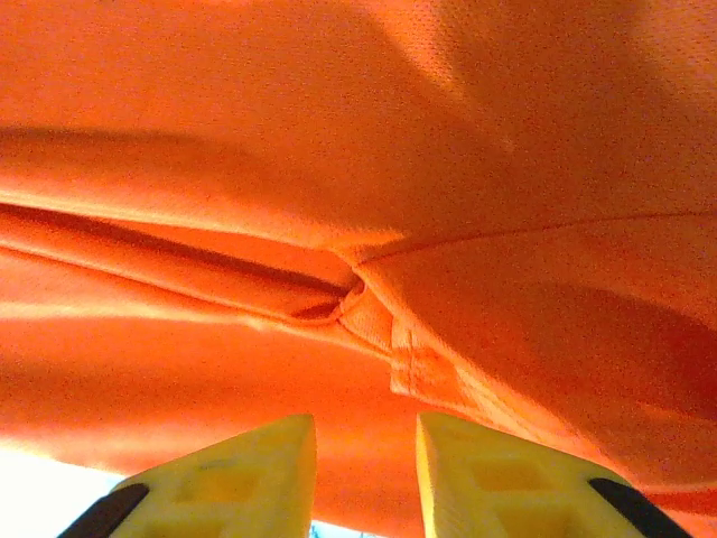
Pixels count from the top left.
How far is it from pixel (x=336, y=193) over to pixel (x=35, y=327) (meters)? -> About 0.128 m
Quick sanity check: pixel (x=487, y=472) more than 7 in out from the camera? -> No
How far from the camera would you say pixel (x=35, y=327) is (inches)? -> About 6.5 in
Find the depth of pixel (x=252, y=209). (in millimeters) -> About 133 mm
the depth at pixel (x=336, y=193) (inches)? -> About 5.3 in
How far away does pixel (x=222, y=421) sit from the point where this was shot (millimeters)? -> About 165 mm
